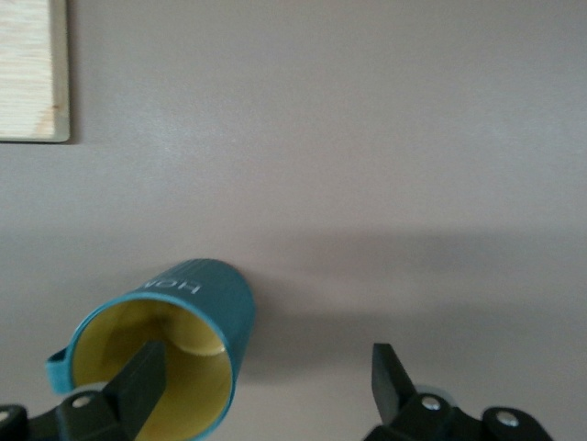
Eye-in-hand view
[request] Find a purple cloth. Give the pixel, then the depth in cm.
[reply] I'd need a view that shows the purple cloth, and this one doesn't.
